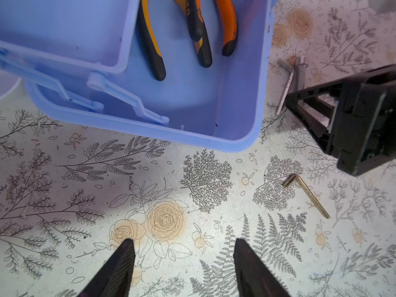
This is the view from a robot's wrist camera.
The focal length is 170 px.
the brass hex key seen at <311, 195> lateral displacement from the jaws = 6.2 inches right
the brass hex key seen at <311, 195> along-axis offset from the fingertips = 4.1 inches
